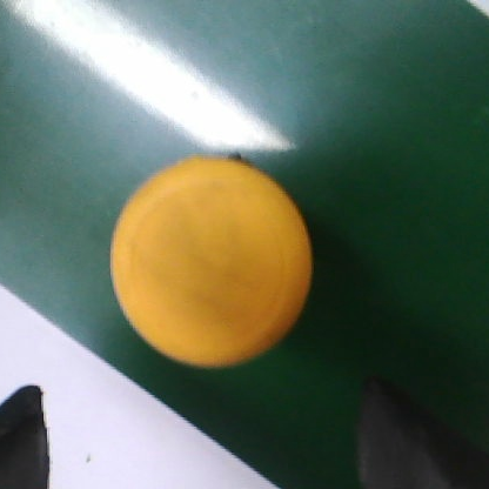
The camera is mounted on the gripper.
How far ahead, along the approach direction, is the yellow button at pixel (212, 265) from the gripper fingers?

16 millimetres

